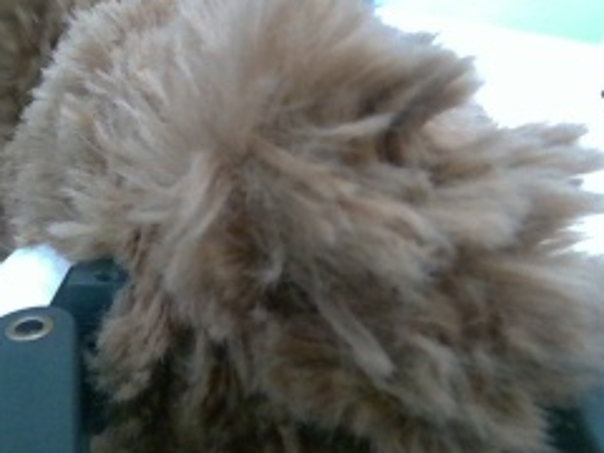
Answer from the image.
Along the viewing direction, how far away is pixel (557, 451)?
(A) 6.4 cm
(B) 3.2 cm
(A) 6.4 cm

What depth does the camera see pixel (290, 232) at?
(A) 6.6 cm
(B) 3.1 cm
(A) 6.6 cm

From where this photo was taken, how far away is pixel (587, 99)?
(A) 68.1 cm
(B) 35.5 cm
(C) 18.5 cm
(B) 35.5 cm

